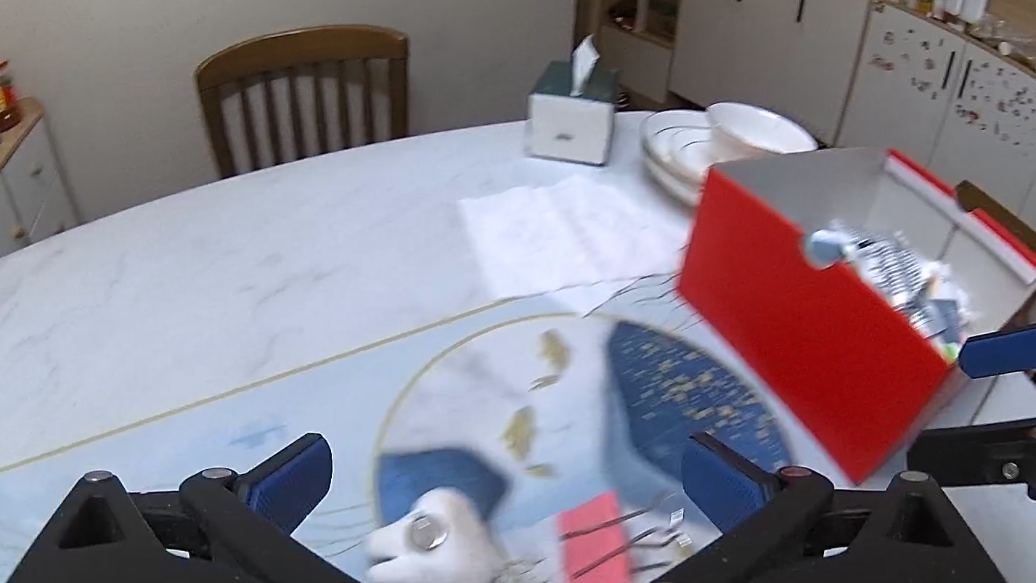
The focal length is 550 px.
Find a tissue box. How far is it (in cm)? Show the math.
Location: (568, 127)
Opposite edges: (529, 105), (613, 116)
Span in the image = √((613 − 529)² + (116 − 105)²) = 85 px
Physical span ≈ 8.6 cm
Distance from the camera = focal length × physical span / span in the image = 550 × 8.6 / 85 = 55.6 cm
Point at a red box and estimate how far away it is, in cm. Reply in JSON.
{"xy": [849, 367], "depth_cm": 26.6}
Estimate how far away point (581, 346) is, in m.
0.359
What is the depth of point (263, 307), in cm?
37.3
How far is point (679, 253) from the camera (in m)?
0.444
